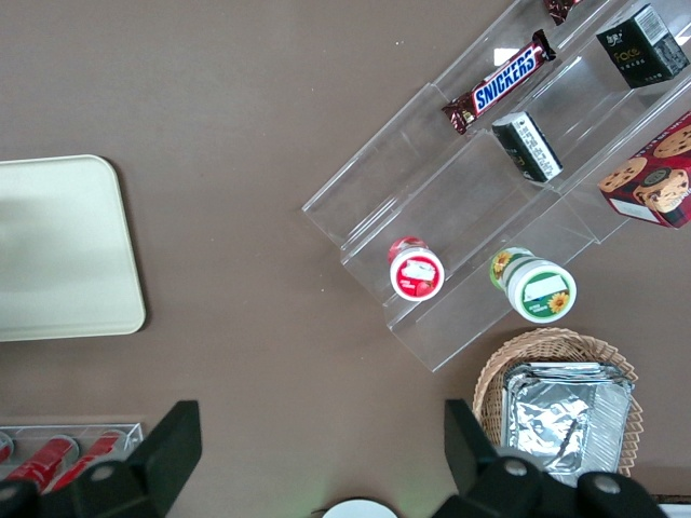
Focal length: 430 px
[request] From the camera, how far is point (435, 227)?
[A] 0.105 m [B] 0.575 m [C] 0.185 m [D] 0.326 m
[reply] B
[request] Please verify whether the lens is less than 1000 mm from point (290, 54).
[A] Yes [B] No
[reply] A
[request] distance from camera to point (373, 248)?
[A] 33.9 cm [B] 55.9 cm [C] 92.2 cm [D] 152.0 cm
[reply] B
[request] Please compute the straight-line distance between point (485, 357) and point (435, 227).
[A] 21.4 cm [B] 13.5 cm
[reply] A
